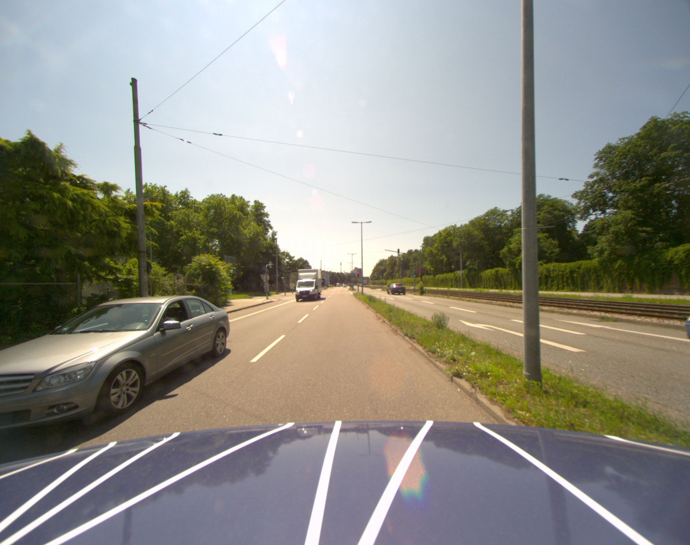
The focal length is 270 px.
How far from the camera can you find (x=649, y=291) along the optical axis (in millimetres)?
20537

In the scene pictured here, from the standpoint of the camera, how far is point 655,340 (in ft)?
23.0

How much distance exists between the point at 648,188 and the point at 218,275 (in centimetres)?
3535

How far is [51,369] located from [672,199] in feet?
116

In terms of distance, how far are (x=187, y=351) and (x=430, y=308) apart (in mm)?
14332

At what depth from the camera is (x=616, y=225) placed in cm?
2333

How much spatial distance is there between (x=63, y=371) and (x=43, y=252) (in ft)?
35.0

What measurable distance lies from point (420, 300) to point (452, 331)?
15883 millimetres

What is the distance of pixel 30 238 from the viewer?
7.78 metres

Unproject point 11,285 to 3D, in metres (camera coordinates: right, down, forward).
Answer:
(-10.07, 0.40, 7.86)

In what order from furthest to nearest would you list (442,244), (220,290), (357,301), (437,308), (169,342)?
(442,244) → (357,301) → (220,290) → (437,308) → (169,342)

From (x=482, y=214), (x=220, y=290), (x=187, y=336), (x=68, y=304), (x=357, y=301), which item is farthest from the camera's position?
(x=482, y=214)

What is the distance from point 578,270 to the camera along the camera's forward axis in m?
26.2

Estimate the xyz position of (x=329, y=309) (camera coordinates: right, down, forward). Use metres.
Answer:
(-1.08, 2.48, 17.80)

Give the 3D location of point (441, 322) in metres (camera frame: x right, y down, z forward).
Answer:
(2.80, 1.49, 7.93)

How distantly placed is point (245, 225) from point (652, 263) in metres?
58.7

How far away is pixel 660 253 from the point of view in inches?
787

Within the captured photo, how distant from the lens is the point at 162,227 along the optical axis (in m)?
45.2

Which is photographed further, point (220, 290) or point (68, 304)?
point (220, 290)

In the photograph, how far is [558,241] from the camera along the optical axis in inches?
1471

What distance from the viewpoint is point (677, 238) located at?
71.6 feet

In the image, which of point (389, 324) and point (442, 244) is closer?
point (389, 324)

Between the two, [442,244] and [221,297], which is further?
[442,244]
